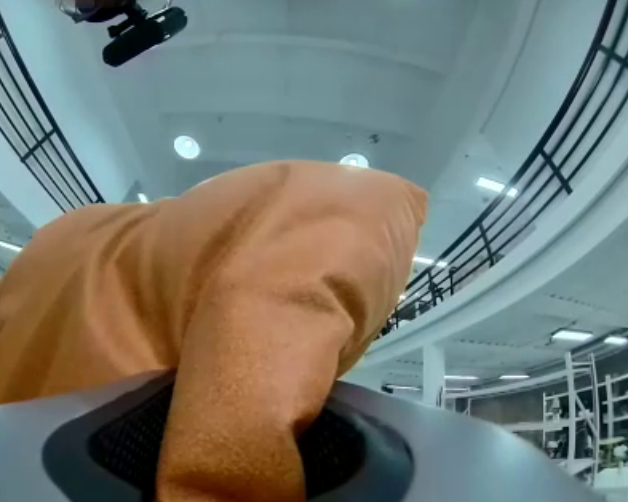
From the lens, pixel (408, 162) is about 527.7 centimetres away.
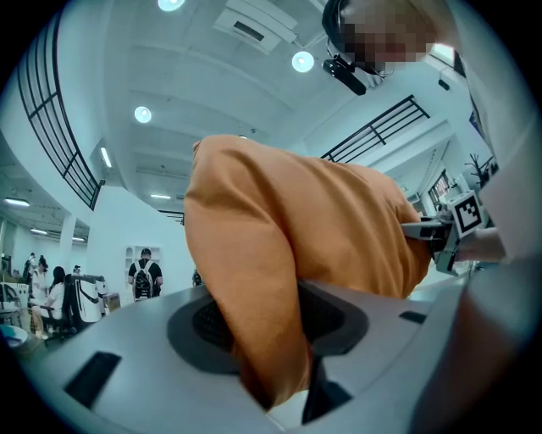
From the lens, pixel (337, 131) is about 306.7 centimetres away.
